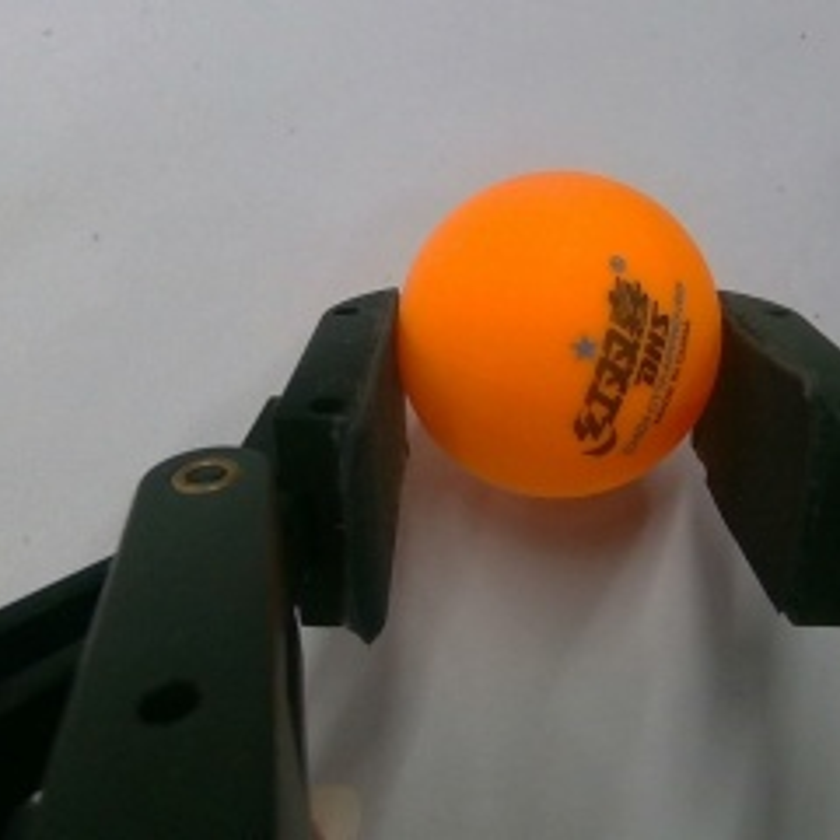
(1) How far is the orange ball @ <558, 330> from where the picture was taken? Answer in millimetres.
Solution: ~70 mm
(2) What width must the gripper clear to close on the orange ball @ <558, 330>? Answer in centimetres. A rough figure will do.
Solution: ~3 cm
